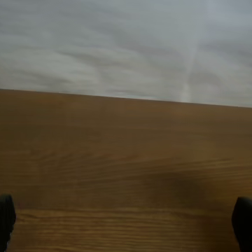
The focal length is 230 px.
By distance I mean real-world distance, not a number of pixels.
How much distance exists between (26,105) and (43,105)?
0.039 m

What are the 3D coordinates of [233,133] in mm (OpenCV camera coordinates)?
(258, 18, 550)

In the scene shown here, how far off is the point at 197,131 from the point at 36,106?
388 mm

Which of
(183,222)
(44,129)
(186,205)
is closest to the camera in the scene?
(183,222)

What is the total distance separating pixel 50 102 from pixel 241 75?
53.5 centimetres

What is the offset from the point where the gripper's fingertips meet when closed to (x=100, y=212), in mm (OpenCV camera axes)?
(-32, 80, 204)

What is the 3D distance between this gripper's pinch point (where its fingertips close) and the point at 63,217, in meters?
0.221

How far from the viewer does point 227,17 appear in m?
0.568

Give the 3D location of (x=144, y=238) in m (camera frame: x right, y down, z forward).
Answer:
(0.022, 0.137, 0.277)

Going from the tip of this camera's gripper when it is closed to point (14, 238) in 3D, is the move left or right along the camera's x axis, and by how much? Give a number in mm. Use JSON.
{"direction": "left", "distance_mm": 126}

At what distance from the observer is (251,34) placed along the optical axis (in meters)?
0.596

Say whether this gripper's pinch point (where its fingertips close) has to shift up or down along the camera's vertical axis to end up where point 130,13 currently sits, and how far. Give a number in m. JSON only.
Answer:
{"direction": "up", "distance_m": 0.304}

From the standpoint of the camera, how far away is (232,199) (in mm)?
355

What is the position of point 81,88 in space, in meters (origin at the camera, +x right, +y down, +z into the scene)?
(-0.123, -0.105, 0.624)

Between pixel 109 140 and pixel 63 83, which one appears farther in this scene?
pixel 63 83

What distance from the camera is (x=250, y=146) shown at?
1.661 feet

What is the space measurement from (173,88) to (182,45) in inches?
4.73

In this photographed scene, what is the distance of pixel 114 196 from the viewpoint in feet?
1.082

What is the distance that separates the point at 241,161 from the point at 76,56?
0.451 meters

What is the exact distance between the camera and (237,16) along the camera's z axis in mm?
570

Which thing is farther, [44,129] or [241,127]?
[241,127]

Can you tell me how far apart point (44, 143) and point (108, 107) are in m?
0.216

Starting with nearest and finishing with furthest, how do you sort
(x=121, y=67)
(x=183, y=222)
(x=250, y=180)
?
(x=183, y=222)
(x=250, y=180)
(x=121, y=67)

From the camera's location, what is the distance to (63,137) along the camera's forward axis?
0.441 m

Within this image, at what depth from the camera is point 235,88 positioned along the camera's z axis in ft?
2.202

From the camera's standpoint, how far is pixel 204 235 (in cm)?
28.9

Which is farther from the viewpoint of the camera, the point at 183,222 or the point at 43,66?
the point at 43,66
